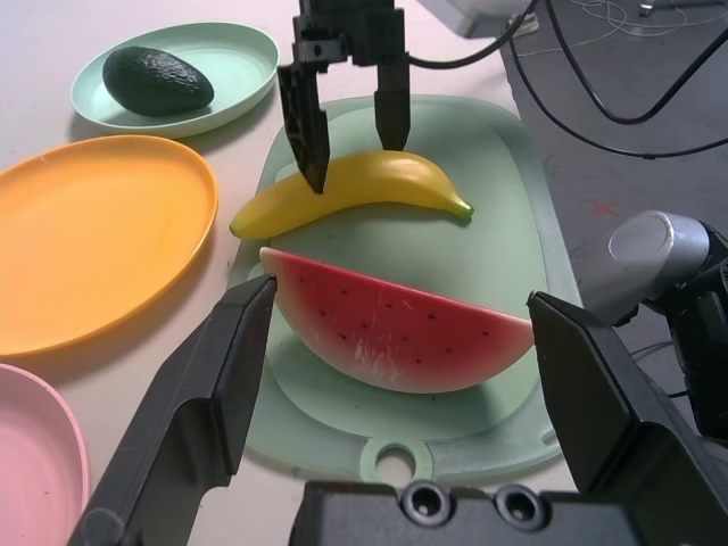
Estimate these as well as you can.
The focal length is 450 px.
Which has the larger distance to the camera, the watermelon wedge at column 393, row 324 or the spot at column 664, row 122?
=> The more distant is the spot at column 664, row 122.
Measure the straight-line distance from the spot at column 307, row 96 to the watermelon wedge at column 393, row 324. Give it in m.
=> Estimated: 0.144 m.
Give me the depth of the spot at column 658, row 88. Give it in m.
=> Approximately 1.608 m.
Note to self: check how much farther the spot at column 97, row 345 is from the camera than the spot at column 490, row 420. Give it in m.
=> 0.046 m behind.
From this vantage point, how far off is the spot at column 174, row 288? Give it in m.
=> 0.272 m, roughly.
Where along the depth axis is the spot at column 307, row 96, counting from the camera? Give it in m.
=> It's 0.252 m away.
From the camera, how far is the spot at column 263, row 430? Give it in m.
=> Close to 0.213 m.
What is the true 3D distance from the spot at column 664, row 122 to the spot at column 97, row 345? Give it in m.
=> About 1.792 m.
